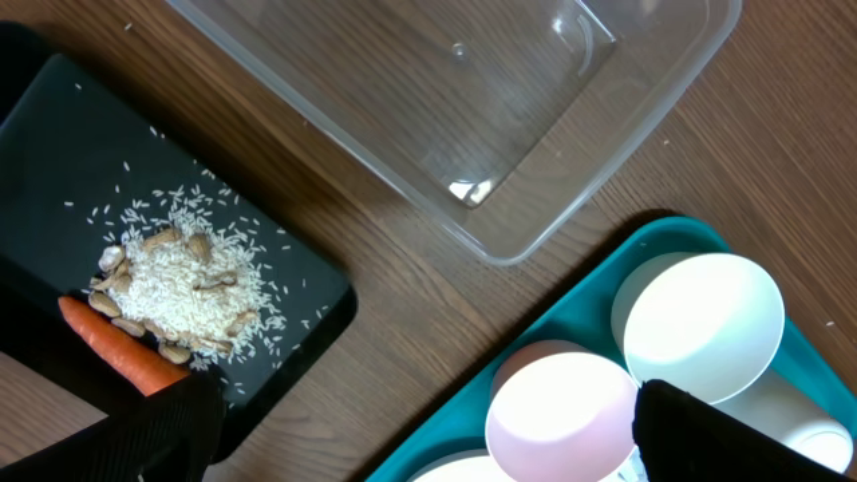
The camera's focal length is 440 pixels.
Estimate the cup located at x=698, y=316's position minus the fingertip point, component-wise along the camera axes x right, y down, z forward, in cm.
Answer:
21.6, 2.6, 25.0
Tell me the x, y, z offset in cm from the gripper's fingertips to the carrot, along camera axes x right, y down, z forward.
Answer:
-20.5, 6.0, 21.9
